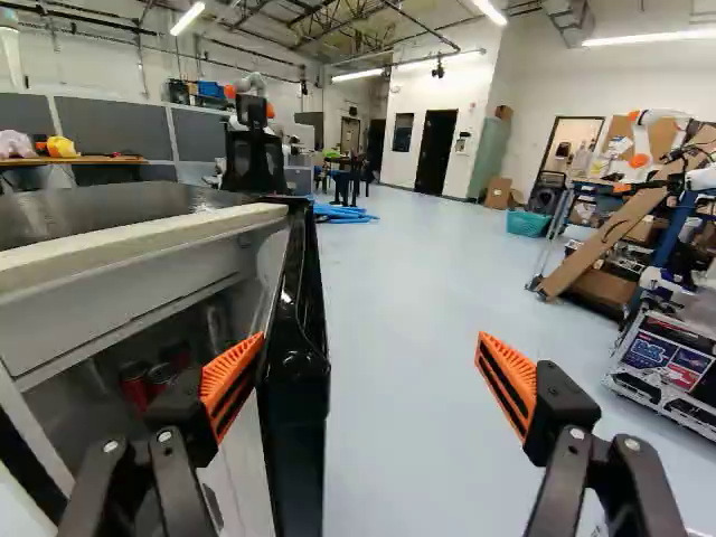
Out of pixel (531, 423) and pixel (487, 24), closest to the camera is pixel (531, 423).
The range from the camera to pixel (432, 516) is 0.73 meters.
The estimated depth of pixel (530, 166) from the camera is 5.99 meters.
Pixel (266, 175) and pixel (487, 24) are 6.31 meters apart.
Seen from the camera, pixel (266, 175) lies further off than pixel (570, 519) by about 1.80 meters.
